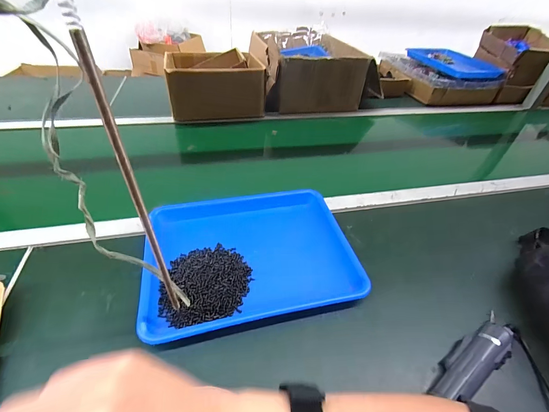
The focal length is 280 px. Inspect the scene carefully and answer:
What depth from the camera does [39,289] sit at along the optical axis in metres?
0.414

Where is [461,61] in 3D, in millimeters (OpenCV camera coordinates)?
(765, -591, 1136)

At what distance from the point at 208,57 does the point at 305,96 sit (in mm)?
350

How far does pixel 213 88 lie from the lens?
79.8cm

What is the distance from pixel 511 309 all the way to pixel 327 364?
29.9 centimetres

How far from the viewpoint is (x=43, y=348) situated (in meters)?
0.347

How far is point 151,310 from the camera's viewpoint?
38.6 centimetres

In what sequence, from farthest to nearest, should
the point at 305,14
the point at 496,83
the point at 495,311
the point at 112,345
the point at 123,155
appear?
the point at 305,14 → the point at 496,83 → the point at 495,311 → the point at 112,345 → the point at 123,155

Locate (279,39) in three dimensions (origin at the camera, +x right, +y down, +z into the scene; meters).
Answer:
(0.019, -0.681, 1.138)

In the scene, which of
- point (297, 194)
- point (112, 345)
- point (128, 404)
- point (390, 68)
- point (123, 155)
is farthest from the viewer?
point (390, 68)

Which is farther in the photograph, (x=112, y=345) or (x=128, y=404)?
(x=112, y=345)

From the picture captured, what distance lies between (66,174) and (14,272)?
303 mm

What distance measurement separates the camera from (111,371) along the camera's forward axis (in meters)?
0.136

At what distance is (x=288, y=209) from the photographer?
564 millimetres

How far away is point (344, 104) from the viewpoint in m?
0.929

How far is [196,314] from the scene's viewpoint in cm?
39.0

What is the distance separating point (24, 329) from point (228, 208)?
1.138 feet

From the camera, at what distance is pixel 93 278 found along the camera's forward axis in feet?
1.434

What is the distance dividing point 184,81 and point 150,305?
61.3cm

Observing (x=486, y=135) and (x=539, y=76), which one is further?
(x=486, y=135)

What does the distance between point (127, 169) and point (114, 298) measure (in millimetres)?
285

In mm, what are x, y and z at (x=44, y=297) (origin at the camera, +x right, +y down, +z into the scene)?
(-336, 133, 406)
